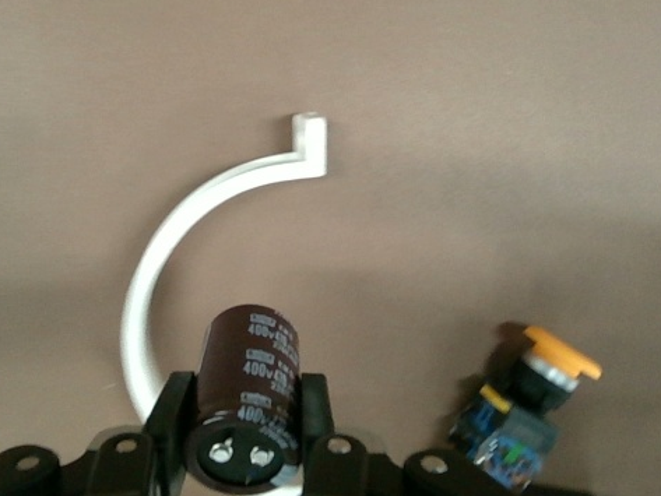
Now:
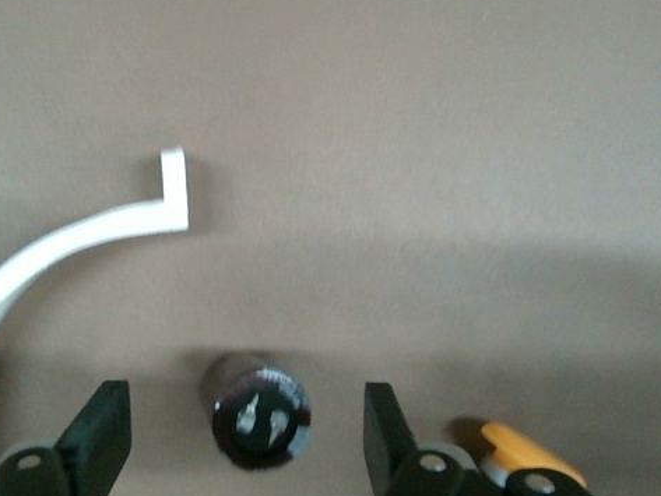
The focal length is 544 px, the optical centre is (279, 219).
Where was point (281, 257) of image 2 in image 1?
[382, 198]
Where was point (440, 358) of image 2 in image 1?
[497, 276]
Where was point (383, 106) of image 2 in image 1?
[468, 77]
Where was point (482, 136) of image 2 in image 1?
[545, 102]
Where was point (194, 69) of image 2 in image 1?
[320, 44]
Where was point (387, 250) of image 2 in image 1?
[463, 193]
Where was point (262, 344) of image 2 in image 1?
[365, 264]
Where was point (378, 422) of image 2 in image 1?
on the gripper
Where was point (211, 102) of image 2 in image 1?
[333, 72]
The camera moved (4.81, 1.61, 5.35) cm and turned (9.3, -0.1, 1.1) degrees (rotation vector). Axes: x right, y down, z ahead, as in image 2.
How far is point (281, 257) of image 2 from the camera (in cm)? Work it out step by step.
Match in image 1: (382, 198)
Lens distortion: small
Corrected for the turn = (382, 198) rotated by (-9.3, 0.1, -1.1) degrees = (384, 285)
Parallax in x = 384 - 281 = 103 px
Pixels from centre = 384 - 279 = 105 px
Depth = (focal length * move right - pixels from centre * move ahead) / parallax = (544 * 4.81 - 105 * 5.35) / 103 = (2616.64 - 561.75) / 103 = 2054.89 / 103 = 20.0 cm
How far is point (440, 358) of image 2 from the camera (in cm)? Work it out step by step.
Match in image 1: (497, 276)
Lens distortion: small
Corrected for the turn = (497, 276) rotated by (-9.3, 0.1, -1.1) degrees = (507, 363)
Parallax in x = 507 - 440 = 67 px
Pixels from centre = 507 - 279 = 228 px
Depth = (focal length * move right - pixels from centre * move ahead) / parallax = (544 * 4.81 - 228 * 5.35) / 67 = (2616.64 - 1219.8) / 67 = 1396.84 / 67 = 20.8 cm
